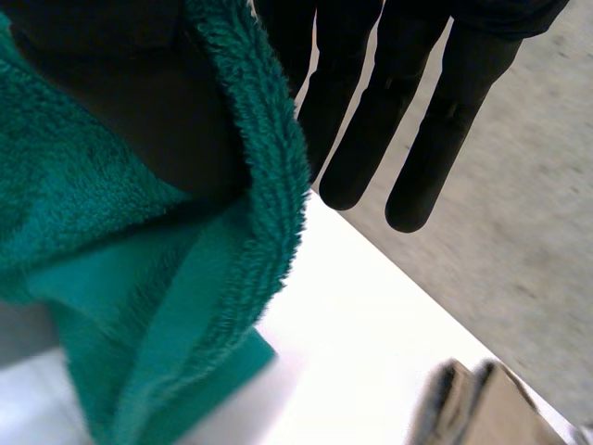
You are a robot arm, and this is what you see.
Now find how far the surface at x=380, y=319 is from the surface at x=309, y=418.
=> About 20.7cm, straight-line.
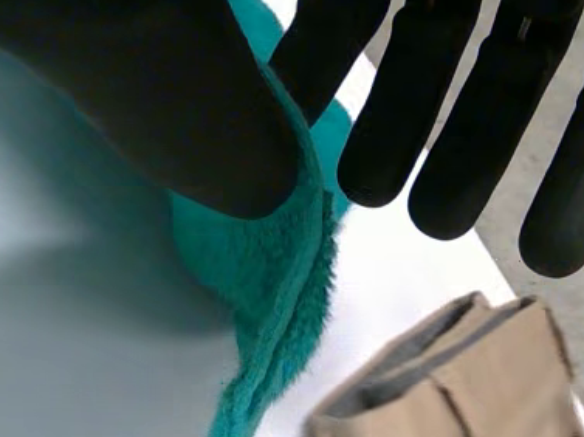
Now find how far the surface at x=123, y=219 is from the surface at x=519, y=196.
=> About 46.3cm, straight-line.
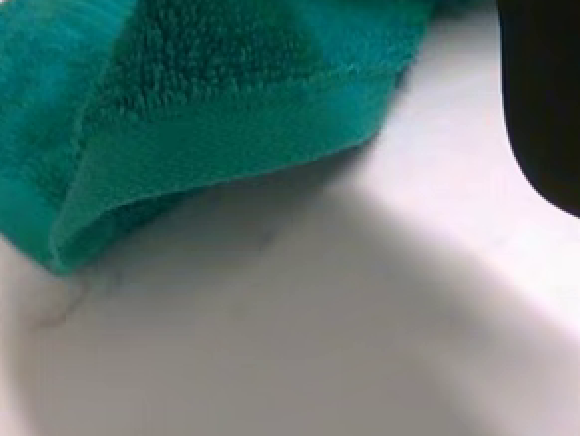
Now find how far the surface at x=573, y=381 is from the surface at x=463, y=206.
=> About 4.5cm, straight-line.
